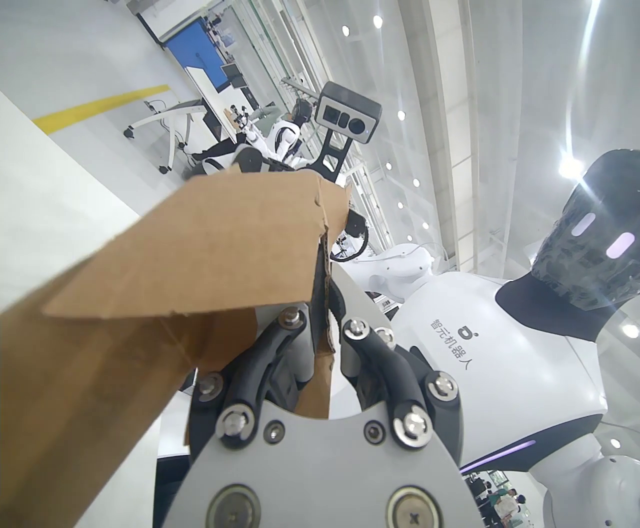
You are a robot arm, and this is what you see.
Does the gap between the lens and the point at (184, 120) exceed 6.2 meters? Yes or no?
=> No
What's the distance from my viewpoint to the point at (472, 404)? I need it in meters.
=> 0.28 meters
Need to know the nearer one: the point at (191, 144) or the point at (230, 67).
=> The point at (191, 144)
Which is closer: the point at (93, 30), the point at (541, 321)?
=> The point at (541, 321)
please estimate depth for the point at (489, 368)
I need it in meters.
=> 0.29 meters
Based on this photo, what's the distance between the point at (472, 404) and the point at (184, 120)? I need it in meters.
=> 3.70 meters
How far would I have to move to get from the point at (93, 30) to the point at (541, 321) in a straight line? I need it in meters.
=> 4.19 meters
